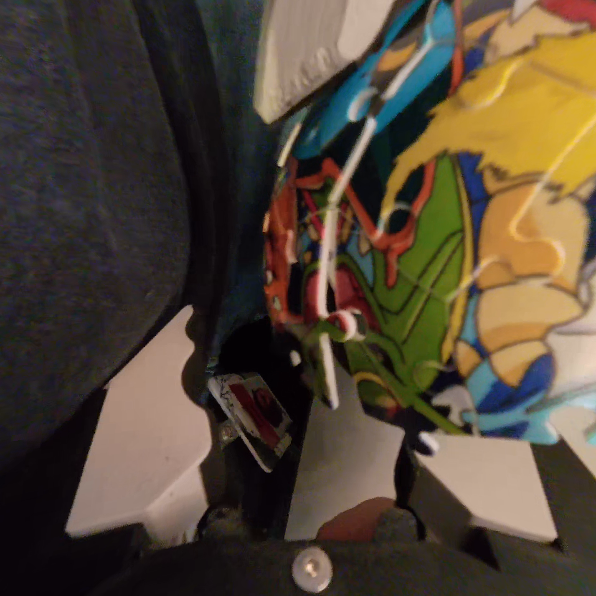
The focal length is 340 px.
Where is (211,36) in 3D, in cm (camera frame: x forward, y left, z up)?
(19.0, 4.3, 13.0)

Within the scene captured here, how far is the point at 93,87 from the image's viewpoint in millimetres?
97

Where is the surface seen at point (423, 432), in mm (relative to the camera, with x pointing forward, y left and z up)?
(59, -24, -25)

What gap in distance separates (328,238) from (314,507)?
0.13 metres

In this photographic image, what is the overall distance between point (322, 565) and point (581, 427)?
0.04m

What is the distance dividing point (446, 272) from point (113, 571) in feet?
0.23

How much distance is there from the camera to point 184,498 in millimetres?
63

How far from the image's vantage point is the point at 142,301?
0.353 ft

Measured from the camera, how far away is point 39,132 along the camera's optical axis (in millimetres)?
77

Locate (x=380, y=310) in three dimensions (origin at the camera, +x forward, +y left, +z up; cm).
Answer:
(6.1, -1.5, -0.3)

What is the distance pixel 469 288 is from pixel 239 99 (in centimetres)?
18.9

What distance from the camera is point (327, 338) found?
2.72 inches

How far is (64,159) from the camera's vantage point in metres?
0.08

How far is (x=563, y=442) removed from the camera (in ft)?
0.23

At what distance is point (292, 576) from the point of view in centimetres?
4.4

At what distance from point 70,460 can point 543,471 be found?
9.7 centimetres

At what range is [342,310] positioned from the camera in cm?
6.6

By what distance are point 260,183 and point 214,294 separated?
0.248 ft
